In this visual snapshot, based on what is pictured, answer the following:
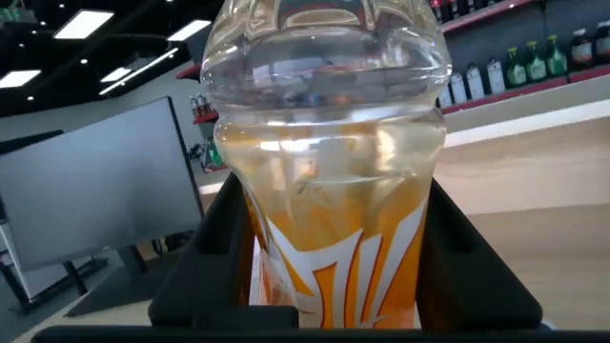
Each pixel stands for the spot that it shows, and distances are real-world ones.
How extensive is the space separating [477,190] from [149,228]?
0.694 metres

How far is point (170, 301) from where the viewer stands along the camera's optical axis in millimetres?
68

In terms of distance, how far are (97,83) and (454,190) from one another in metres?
5.200

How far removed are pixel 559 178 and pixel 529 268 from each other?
17.5 centimetres

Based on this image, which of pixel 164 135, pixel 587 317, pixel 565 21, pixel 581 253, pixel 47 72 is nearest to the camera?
pixel 587 317

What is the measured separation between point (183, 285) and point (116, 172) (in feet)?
2.598

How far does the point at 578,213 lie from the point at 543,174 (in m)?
0.070

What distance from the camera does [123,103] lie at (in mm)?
4640

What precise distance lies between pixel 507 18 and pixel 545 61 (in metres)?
0.291

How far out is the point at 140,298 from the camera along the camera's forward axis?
0.689 metres

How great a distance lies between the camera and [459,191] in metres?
0.554

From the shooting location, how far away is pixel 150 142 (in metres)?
0.708

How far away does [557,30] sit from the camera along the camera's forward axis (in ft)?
4.928

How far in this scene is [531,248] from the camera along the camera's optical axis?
428 mm

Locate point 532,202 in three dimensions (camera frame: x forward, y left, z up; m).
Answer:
(0.508, -0.369, -0.049)

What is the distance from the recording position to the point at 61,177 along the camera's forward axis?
77.0 centimetres

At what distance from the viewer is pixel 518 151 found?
0.489 metres

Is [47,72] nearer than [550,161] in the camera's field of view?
No

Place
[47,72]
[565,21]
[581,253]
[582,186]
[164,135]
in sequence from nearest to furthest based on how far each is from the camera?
[581,253] → [582,186] → [164,135] → [565,21] → [47,72]

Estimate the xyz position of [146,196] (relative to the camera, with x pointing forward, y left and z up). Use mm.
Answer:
(726, 369, -57)

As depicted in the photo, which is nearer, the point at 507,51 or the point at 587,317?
the point at 587,317

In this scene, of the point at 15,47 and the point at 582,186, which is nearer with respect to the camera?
the point at 582,186

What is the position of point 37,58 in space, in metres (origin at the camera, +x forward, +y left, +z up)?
(3.510, 3.012, 1.283)
